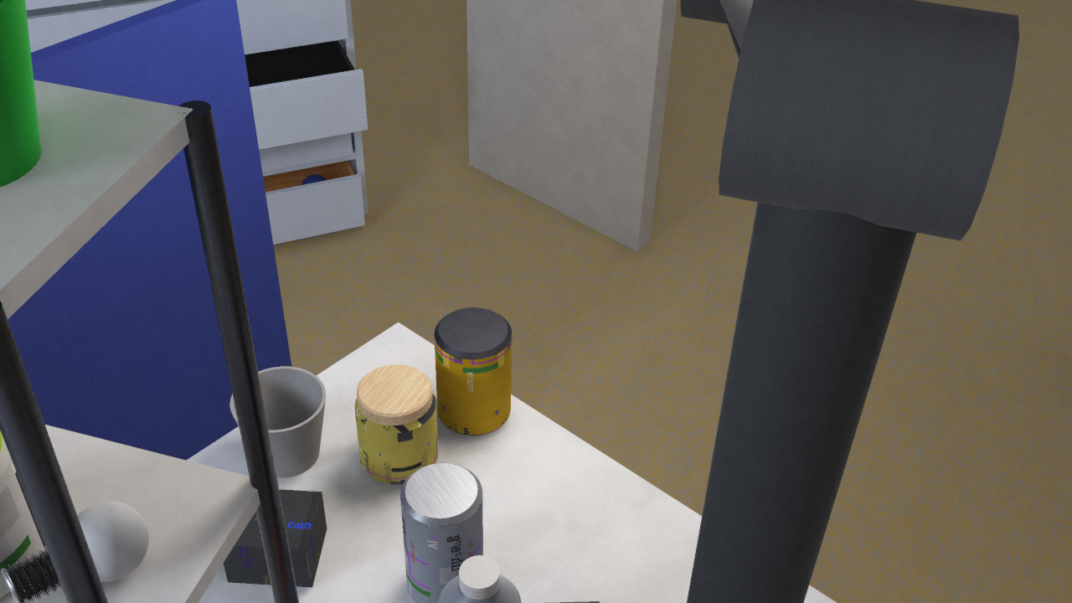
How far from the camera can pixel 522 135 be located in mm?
2637

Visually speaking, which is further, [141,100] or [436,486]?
[436,486]

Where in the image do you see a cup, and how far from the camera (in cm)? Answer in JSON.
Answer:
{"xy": [288, 409], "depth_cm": 110.1}

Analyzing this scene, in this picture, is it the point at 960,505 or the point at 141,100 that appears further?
the point at 960,505

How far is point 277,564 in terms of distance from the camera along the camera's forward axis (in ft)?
2.449

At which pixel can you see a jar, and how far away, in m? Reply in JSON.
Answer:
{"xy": [395, 423], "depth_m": 1.013}

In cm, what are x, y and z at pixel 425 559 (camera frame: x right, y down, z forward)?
(-9.0, 20.9, 91.3)

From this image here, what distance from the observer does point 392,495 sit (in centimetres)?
105.8

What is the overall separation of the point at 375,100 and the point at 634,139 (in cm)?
95.0

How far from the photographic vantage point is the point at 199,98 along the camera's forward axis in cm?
120.3

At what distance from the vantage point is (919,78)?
368mm

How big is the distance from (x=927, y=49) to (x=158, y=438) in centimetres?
119.6

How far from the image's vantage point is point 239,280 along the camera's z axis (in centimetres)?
60.3

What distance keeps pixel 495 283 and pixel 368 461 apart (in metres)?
1.425

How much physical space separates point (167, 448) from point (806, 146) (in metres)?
1.181

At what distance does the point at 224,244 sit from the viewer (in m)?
0.581

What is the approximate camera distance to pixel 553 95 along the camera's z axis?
250.4cm

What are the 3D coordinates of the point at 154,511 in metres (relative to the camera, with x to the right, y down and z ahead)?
(-0.231, 0.127, 0.684)

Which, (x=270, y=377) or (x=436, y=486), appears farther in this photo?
(x=270, y=377)
